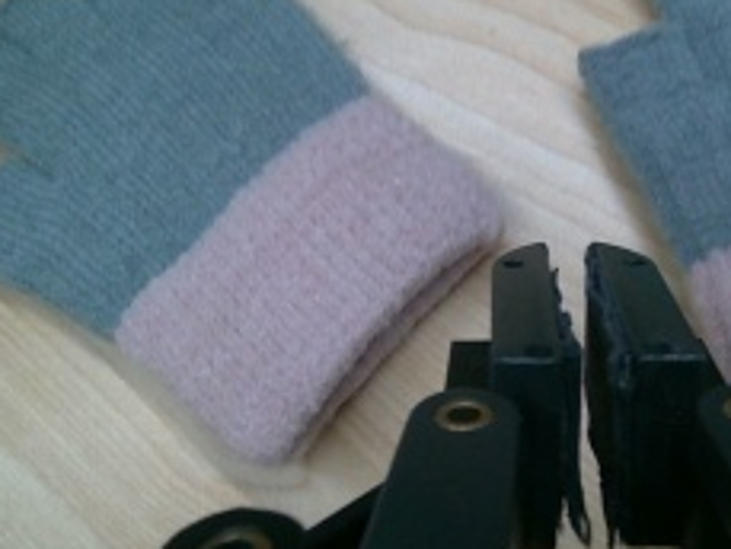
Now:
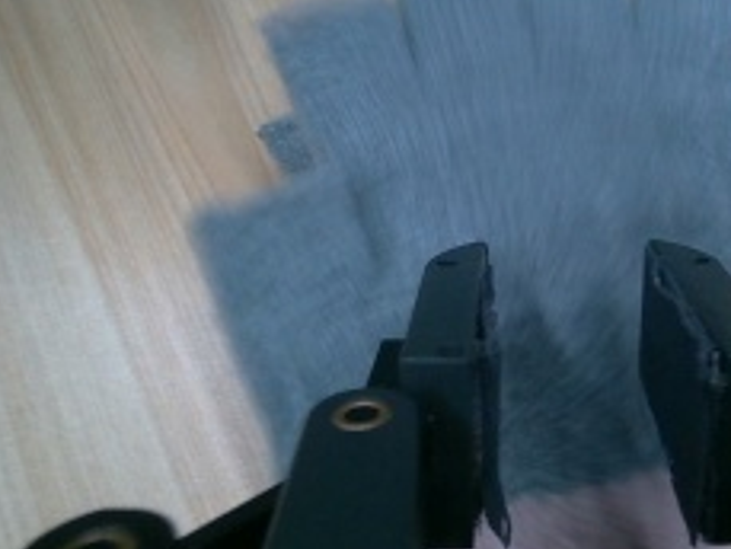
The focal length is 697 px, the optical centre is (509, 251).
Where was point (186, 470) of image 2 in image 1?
out of view
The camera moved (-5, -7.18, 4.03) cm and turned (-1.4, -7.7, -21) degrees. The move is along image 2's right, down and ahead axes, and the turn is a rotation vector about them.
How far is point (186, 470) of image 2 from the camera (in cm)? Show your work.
In image 1: out of view, so can't triangulate
Depth by eye ≈ 14.4 cm
